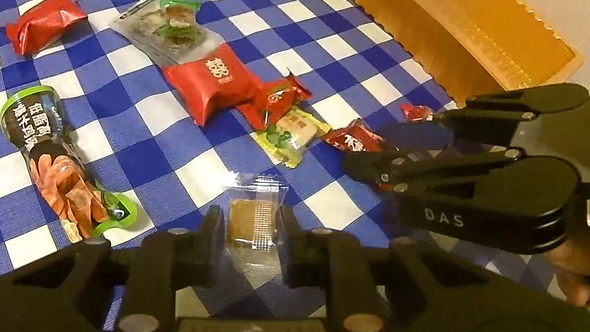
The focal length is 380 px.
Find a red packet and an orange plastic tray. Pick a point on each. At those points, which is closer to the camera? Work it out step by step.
Red packet: at (354, 137), depth ≈ 24.3 cm
Orange plastic tray: at (488, 29), depth ≈ 39.6 cm
Comparison: 24.3 < 39.6
Closer to the camera: red packet
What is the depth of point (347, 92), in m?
0.29
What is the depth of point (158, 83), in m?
0.26
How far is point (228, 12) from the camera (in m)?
0.33
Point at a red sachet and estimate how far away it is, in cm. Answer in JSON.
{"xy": [51, 17], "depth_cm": 26.1}
